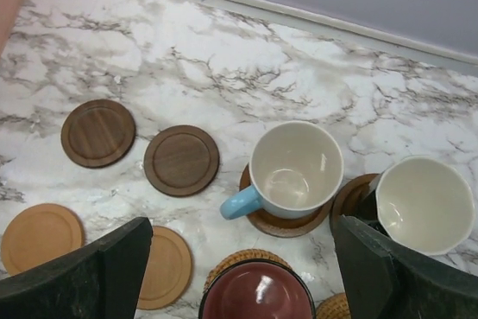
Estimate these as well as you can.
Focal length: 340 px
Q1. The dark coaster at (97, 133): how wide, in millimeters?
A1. Approximately 90 millimeters.

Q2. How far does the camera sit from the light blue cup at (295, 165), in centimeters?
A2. Approximately 38.5 centimeters.

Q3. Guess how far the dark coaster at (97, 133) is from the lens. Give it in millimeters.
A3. Approximately 412 millimeters.

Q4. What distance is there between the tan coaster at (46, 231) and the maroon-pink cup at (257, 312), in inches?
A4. Approximately 10.0 inches.

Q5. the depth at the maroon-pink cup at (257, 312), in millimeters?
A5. Approximately 356 millimeters.

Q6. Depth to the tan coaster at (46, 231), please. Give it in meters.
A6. Approximately 0.379 meters.

